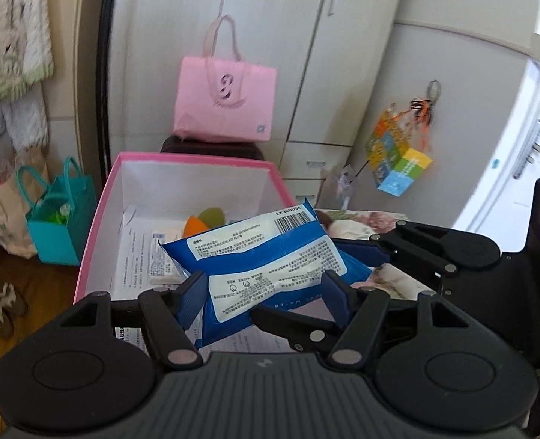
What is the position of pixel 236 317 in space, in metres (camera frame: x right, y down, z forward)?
(-0.019, 0.057, 0.154)

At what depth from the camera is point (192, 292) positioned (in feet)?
0.40

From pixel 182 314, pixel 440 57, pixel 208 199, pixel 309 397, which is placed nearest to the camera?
pixel 309 397

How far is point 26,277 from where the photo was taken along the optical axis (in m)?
0.82

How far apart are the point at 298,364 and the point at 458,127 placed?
93.5cm

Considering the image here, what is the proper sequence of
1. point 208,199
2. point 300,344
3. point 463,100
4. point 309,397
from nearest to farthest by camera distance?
point 309,397
point 300,344
point 208,199
point 463,100

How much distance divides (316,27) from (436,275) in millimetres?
1012

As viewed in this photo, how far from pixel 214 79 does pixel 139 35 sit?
30.2 cm

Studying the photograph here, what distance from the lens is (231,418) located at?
41mm

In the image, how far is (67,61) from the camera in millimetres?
700

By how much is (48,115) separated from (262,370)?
123.1cm

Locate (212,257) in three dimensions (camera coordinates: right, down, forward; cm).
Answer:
(-3.6, 2.4, 17.2)

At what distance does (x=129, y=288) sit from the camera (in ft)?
0.94

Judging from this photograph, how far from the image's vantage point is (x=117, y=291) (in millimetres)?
276

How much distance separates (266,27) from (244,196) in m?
0.74

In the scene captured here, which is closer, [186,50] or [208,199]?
[208,199]

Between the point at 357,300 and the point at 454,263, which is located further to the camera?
the point at 454,263

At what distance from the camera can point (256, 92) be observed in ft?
2.76

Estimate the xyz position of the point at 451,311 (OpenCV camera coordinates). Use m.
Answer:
(0.062, 0.032, 0.077)

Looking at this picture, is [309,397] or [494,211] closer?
[309,397]

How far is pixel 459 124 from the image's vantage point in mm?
701

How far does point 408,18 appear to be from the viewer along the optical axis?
837mm

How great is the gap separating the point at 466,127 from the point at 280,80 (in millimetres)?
672
